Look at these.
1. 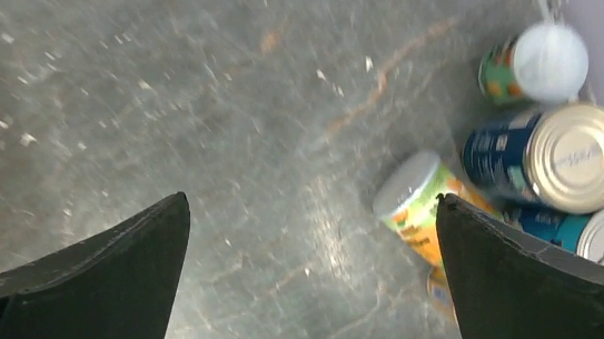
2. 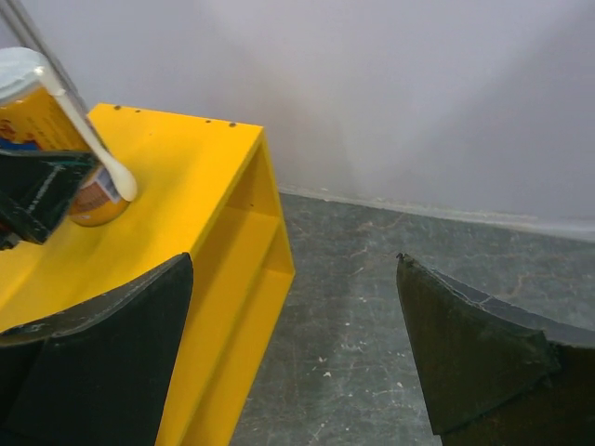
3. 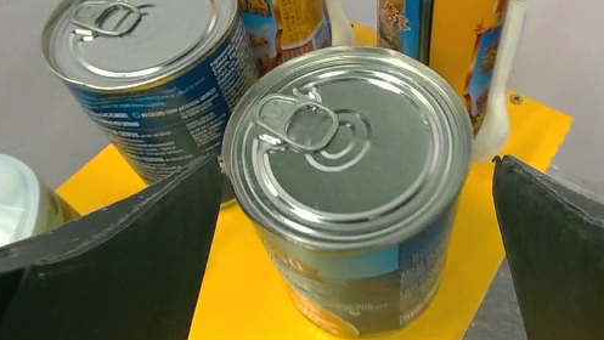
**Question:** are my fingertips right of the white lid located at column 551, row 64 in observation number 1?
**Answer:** no

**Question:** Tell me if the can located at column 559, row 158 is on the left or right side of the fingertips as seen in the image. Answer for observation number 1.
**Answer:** right

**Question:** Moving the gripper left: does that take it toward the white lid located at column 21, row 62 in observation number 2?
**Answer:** yes

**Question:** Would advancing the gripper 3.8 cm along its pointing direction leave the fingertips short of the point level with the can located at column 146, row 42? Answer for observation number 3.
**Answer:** yes

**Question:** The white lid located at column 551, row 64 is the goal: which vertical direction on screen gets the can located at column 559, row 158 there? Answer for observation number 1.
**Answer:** up

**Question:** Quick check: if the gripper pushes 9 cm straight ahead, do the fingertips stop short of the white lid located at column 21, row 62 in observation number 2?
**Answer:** yes

